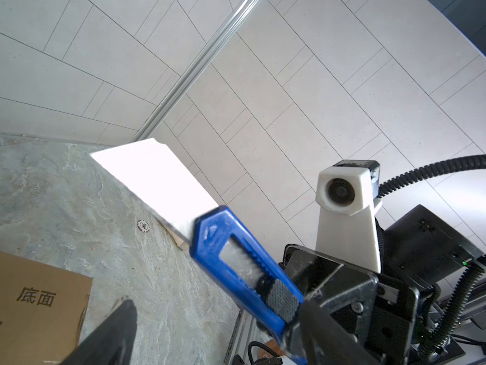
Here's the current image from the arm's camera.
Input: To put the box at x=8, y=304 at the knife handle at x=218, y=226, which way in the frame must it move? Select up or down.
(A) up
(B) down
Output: A
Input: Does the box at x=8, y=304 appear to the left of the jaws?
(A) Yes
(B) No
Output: A
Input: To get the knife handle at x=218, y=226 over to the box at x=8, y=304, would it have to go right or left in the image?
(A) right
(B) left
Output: B
